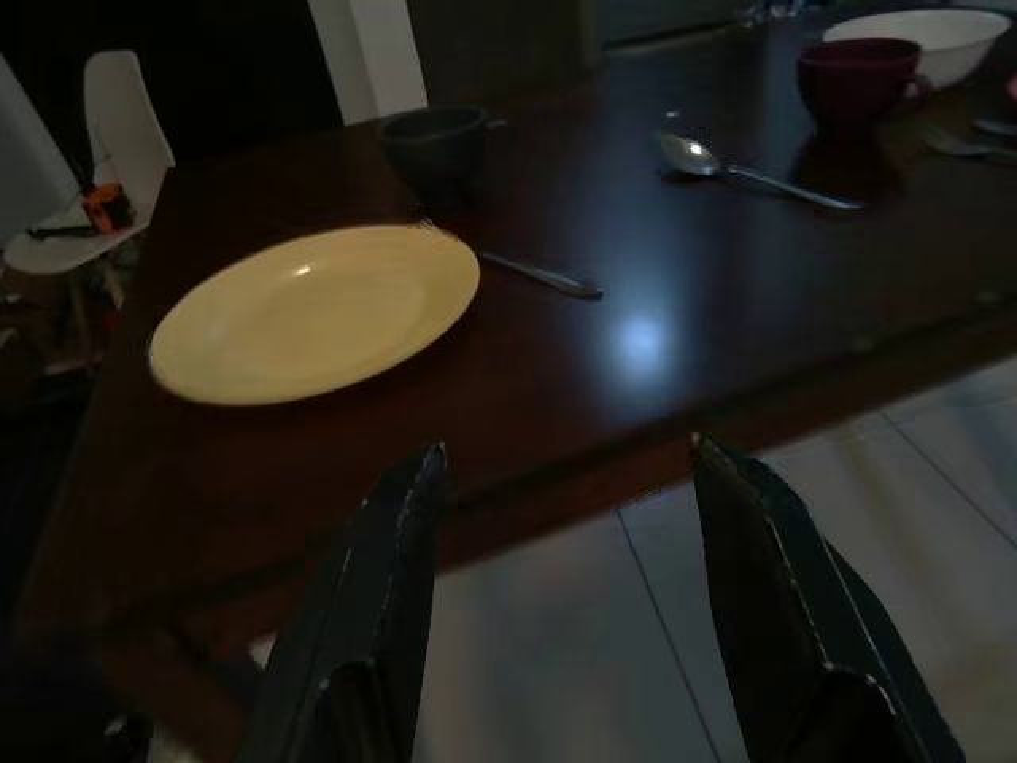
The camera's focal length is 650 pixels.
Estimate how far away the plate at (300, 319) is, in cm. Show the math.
True size: about 20.7 cm
Opposite edges: (151, 369), (475, 261)
Size in pixels = sqrt((475 - 151)^2 + (369 - 261)^2) = 342 px
Depth = focal length * true size / size in pixels = 650 * 20.7 / 342 = 39.3 cm
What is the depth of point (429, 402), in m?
0.336
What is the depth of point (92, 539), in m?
0.299
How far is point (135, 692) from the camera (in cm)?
28.8
